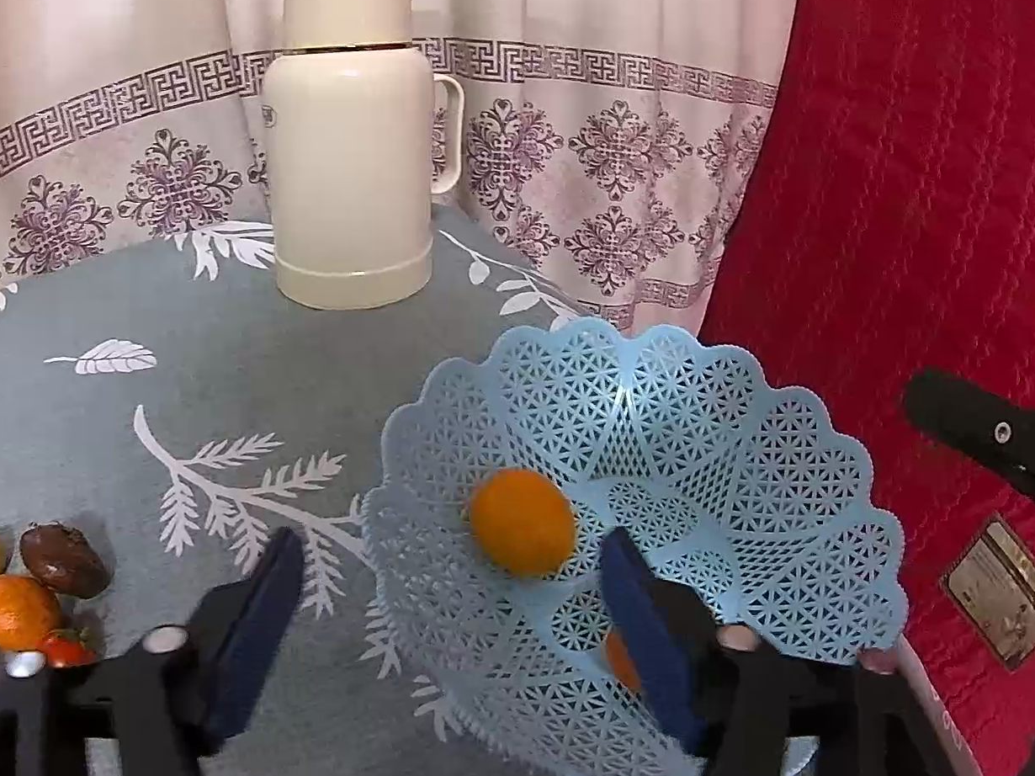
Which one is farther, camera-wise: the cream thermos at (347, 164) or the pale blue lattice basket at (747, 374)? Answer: The cream thermos
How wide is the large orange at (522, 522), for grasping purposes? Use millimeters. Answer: 38 mm
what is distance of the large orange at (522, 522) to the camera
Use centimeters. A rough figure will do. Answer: 19 cm
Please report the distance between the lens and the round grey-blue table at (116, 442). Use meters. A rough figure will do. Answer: 0.25 m
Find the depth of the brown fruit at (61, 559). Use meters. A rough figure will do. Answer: 0.16 m
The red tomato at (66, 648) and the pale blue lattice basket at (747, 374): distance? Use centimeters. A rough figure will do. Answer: 33 cm
